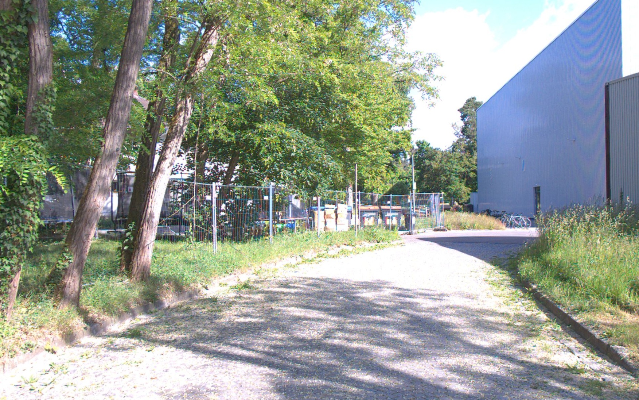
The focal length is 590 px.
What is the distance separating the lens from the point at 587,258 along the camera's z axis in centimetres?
937

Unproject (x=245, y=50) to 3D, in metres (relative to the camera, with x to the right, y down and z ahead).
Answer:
(-1.10, -2.12, 8.74)

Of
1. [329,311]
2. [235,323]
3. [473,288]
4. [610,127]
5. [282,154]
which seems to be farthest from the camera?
[610,127]

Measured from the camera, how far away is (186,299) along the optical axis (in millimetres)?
10202

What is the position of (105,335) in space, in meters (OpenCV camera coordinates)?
(-2.75, 1.65, 7.54)

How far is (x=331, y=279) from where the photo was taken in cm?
1231

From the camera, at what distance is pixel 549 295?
9540 millimetres

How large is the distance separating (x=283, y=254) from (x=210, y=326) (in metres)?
8.79

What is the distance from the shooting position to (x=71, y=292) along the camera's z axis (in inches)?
286

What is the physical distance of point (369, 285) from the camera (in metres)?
11.4

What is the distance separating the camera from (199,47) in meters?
9.62

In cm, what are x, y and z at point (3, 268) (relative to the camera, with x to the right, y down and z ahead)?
(-321, 67, 597)

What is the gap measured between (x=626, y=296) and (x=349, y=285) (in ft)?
16.1

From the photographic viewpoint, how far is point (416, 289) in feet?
35.0

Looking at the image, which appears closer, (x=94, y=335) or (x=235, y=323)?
(x=94, y=335)

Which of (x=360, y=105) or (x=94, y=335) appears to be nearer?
(x=94, y=335)

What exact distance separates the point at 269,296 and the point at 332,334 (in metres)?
3.17

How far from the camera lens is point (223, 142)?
62.8ft

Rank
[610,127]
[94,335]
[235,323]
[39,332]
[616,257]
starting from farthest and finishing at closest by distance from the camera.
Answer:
[610,127], [616,257], [235,323], [94,335], [39,332]

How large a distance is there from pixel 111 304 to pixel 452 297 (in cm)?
535

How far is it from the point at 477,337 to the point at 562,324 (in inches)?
65.1

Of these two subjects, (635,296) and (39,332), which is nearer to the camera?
(39,332)

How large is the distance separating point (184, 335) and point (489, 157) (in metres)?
72.7
